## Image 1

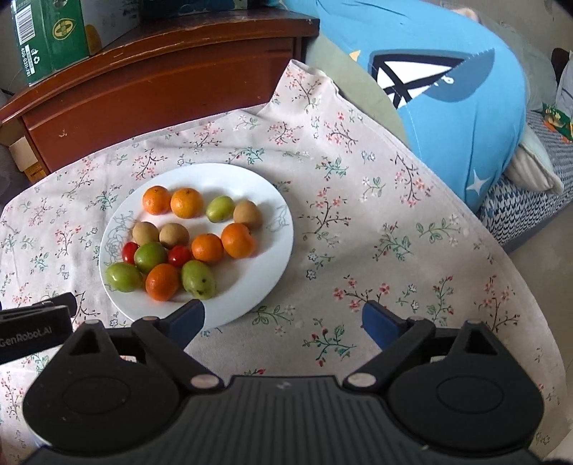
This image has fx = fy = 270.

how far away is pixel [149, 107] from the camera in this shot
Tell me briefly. The camera sees pixel [149, 107] at a depth of 32.1 cm.
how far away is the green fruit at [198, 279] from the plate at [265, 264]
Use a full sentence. A straight line from the plate at [265, 264] to the green fruit at [198, 279] would be 6.2 cm long.
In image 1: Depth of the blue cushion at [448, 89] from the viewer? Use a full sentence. The camera depth at the blue cushion at [448, 89] is 15.8 cm.
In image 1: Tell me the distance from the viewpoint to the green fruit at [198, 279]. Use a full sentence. From the lens, the green fruit at [198, 279] is about 20.9 cm away.
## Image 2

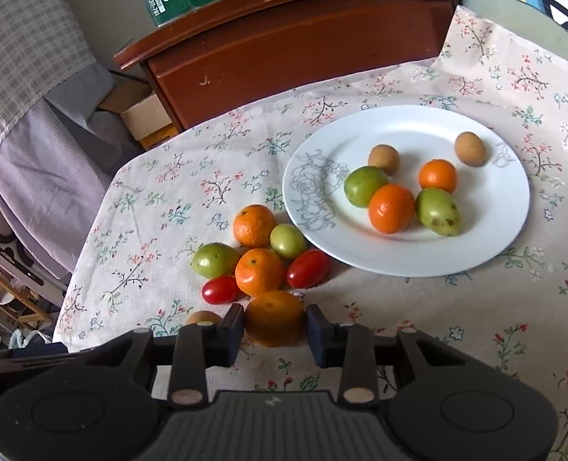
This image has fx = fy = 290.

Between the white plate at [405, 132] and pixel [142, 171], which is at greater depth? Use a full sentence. When the white plate at [405, 132] and pixel [142, 171] are compared by camera distance, the farther is pixel [142, 171].
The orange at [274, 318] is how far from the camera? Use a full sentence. The distance between the lens and the orange at [274, 318] is 13.2 cm.
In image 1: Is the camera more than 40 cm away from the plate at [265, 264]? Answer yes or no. No.
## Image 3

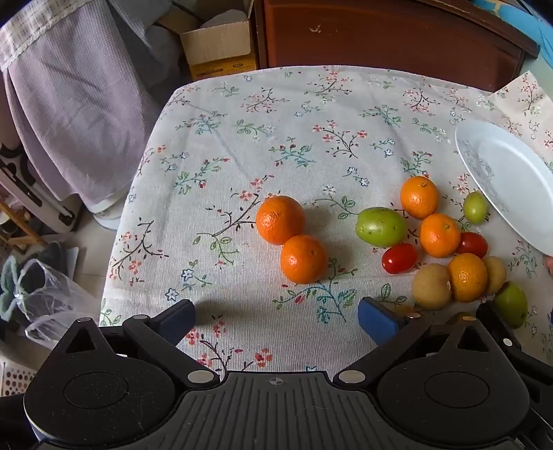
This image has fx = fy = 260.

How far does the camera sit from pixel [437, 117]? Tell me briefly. The distance between the lens and pixel [437, 117] is 25.5 cm.
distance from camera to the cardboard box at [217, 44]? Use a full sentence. The cardboard box at [217, 44] is at a depth of 35.3 cm.
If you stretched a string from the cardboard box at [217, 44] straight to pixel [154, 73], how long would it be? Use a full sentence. The cardboard box at [217, 44] and pixel [154, 73] sit about 12.4 cm from each other.
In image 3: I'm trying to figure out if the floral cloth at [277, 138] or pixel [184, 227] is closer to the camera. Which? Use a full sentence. Measured from the camera, the closer of the floral cloth at [277, 138] and pixel [184, 227] is pixel [184, 227].
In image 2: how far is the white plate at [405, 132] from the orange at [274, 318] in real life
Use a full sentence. The vector from the orange at [274, 318] to the white plate at [405, 132] has a length of 22.2 cm.
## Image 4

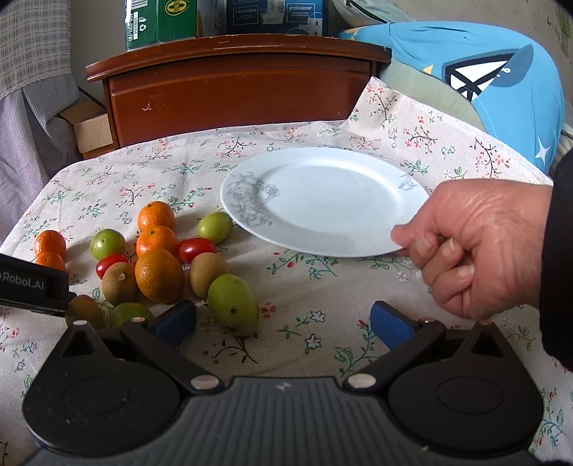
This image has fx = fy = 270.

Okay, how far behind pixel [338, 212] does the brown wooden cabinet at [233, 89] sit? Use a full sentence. The depth of the brown wooden cabinet at [233, 89] minus the depth of pixel [338, 212] comes out to 12.6 cm.
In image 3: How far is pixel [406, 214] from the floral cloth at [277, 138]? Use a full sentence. The vector from pixel [406, 214] to the floral cloth at [277, 138] has a length of 13.8 cm.
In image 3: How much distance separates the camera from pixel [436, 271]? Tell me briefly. The distance between the lens and pixel [436, 271] is 13.7 cm.
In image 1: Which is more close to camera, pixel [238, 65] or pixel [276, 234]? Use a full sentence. Pixel [238, 65] and pixel [276, 234] differ in depth, and the closer of them is pixel [276, 234].
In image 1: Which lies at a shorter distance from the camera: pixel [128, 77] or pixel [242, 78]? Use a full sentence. In the comparison between pixel [128, 77] and pixel [242, 78], the closer to the camera is pixel [128, 77].
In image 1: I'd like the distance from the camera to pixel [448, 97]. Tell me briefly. The picture puts pixel [448, 97] at a depth of 16.1 cm.
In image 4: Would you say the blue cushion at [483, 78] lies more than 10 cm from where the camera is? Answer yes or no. Yes.
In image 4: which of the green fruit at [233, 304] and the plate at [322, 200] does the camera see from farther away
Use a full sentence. As for the green fruit at [233, 304] and the plate at [322, 200], the farther away is the plate.
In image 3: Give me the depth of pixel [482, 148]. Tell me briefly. The camera is separated from pixel [482, 148] by 22.2 cm.
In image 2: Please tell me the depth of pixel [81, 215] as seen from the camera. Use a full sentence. Seen from the camera, pixel [81, 215] lies at a depth of 50.8 cm.
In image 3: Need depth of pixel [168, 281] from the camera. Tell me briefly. The distance between the lens and pixel [168, 281] is 16.6 cm.
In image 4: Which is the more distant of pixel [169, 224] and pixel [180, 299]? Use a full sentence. As for pixel [169, 224] and pixel [180, 299], the farther away is pixel [169, 224].
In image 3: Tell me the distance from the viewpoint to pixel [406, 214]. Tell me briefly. Pixel [406, 214] is at a depth of 18.7 cm.
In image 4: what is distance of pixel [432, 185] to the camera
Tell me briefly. From the lens, pixel [432, 185] is about 29.1 cm away.
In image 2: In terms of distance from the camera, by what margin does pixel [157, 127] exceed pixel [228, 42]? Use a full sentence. With pixel [228, 42] set to zero depth, pixel [157, 127] sits at 19.6 cm.
